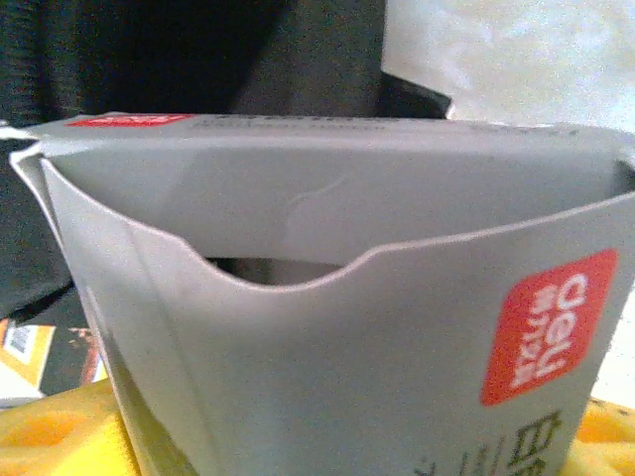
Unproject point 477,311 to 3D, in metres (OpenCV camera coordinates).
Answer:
(0.021, 0.009, 0.050)

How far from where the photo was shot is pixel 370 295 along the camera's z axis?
47mm

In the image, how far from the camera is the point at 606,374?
189mm

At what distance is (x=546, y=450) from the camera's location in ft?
0.204

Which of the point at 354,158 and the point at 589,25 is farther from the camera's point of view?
the point at 589,25

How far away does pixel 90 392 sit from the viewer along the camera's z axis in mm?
79

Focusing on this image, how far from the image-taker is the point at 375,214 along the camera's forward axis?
60 mm

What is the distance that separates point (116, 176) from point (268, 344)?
3.7 cm

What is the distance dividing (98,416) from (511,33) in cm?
23.6

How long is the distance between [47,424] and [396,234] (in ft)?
0.226

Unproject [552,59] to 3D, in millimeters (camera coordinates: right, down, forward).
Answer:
(118, -92, 194)

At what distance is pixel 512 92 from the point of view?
20.0 centimetres

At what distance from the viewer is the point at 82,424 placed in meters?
0.070

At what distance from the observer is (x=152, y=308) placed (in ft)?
0.181

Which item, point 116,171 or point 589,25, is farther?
point 589,25

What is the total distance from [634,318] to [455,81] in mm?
148

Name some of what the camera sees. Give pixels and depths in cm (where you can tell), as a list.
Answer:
- dark bag [149, 50]
- grey cardboard box [327, 297]: 4.6 cm
